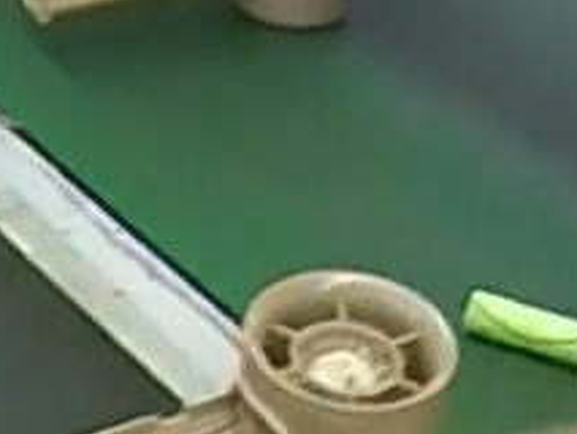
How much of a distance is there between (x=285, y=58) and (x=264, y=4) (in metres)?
0.08

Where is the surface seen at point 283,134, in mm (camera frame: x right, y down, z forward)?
(-3, -44, 808)

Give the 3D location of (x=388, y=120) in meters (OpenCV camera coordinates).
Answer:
(0.052, -0.050, 0.795)

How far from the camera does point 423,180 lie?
824 millimetres

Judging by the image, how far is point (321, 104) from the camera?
78.7 cm

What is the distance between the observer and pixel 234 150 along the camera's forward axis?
0.82 meters

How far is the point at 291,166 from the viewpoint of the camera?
829mm

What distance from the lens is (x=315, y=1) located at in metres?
0.69

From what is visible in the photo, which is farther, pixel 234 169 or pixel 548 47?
pixel 234 169

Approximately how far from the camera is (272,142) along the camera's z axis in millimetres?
813

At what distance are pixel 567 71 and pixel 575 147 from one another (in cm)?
5.1

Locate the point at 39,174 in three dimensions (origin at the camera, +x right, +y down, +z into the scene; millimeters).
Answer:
(-89, -15, 538)

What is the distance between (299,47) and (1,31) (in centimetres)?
15.2

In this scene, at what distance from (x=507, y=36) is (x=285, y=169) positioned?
0.484ft

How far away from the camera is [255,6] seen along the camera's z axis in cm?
67.7

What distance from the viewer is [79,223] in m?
0.53

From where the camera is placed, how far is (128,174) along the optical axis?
847 mm

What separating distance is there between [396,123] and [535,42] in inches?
3.40
